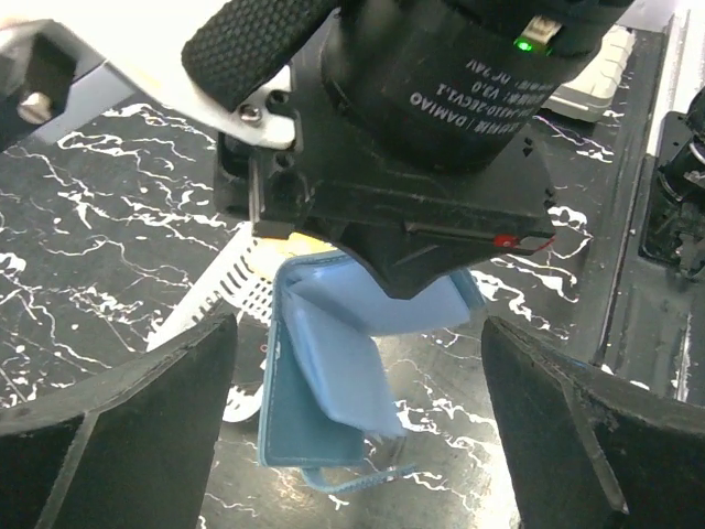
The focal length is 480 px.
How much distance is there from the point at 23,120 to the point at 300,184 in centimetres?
5.9

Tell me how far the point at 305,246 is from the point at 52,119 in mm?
345

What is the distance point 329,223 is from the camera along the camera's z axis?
14.9 cm

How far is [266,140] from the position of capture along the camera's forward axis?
0.108 metres

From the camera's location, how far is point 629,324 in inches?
16.54

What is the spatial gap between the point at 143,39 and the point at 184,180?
43.5 centimetres

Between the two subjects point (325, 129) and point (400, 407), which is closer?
point (325, 129)

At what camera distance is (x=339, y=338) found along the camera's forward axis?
230mm

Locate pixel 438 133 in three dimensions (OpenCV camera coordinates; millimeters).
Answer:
(20, -30, 110)

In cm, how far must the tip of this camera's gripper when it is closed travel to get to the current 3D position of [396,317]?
10.2

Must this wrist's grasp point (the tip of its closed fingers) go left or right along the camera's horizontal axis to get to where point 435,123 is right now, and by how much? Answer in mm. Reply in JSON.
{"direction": "right", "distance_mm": 18}

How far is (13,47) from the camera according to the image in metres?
0.091

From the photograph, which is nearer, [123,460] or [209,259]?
[123,460]

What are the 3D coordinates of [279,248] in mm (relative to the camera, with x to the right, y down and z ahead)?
(-68, -15, 444)

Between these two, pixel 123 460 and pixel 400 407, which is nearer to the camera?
pixel 123 460

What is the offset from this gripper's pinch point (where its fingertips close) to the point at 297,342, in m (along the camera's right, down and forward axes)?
(-0.024, 0.014, 0.055)

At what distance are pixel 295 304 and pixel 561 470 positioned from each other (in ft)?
0.456

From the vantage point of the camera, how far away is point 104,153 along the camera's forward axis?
53.3 centimetres

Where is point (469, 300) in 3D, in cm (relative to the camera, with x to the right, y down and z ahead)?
(6.2, 1.9, 24.8)

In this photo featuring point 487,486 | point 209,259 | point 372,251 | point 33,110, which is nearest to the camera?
point 33,110

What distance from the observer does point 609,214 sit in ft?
1.551

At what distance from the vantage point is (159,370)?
98 mm

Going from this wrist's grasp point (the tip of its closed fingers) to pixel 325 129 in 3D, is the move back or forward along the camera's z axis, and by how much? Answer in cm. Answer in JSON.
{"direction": "back", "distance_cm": 3.6}

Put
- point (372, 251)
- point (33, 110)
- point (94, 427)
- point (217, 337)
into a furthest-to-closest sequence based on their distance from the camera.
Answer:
1. point (372, 251)
2. point (217, 337)
3. point (33, 110)
4. point (94, 427)

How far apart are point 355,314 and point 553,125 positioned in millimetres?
409

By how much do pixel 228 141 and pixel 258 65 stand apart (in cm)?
2.1

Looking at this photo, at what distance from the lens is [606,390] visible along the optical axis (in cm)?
8.4
